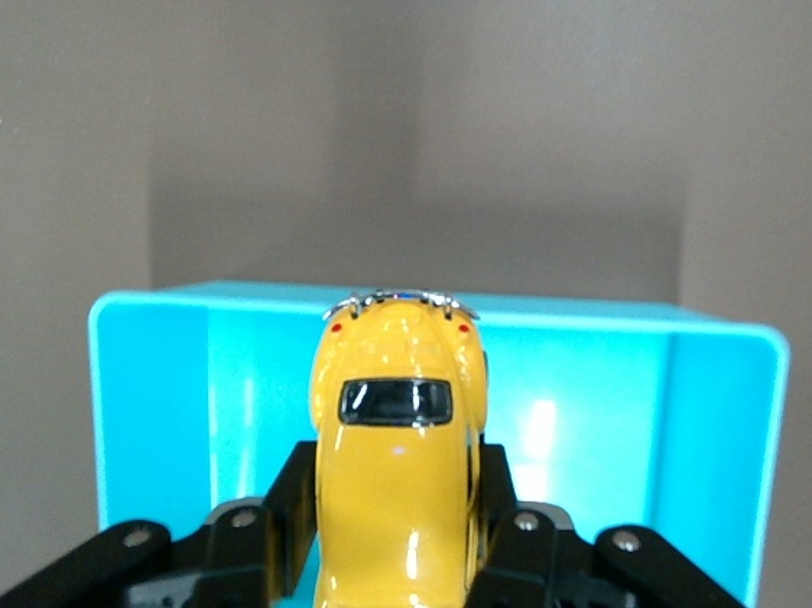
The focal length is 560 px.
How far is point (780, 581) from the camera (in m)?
0.364
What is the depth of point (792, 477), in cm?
35.4
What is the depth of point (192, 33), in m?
0.329
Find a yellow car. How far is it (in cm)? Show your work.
Location: (399, 379)
Opposite edges: (317, 453), (477, 453)
Apparent size = 477 - 317 = 160 px
Physical size ≈ 3.9 cm
Depth = focal length * physical size / apparent size = 560 * 3.9 / 160 = 13.7 cm
